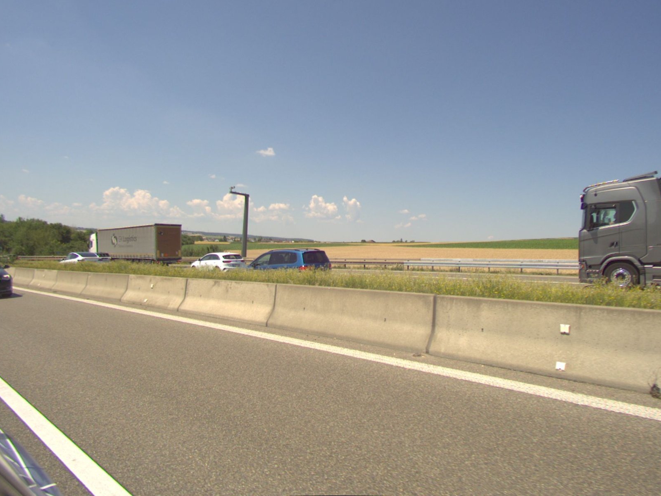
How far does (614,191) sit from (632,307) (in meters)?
11.4

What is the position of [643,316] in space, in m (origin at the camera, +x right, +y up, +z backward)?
(3.26, -0.69, -4.21)

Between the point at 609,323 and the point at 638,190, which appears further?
the point at 638,190

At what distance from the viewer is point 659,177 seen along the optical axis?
1360cm

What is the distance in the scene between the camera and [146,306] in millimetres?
11420

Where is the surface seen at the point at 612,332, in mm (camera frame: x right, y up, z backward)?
(3025, -884, -4361)

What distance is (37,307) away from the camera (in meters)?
12.1

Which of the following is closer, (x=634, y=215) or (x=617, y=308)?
(x=617, y=308)

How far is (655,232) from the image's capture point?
13.6 metres

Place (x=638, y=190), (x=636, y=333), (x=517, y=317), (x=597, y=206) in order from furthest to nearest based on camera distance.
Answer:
1. (x=597, y=206)
2. (x=638, y=190)
3. (x=517, y=317)
4. (x=636, y=333)

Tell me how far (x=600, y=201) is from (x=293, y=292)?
12792 millimetres

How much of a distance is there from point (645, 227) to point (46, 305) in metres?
19.3

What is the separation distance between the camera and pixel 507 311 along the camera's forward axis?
16.8 feet

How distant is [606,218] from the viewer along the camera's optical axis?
14.3 metres

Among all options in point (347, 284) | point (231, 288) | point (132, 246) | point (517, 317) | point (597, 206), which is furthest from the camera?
point (132, 246)

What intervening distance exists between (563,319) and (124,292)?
12.1 m

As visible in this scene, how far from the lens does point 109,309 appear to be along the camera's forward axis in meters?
11.3

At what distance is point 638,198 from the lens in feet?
45.6

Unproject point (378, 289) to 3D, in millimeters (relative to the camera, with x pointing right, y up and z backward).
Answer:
(868, -738, -7446)

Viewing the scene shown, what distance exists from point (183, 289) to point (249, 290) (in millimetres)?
2736

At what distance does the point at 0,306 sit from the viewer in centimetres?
1242

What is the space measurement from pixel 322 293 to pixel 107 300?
9.23m
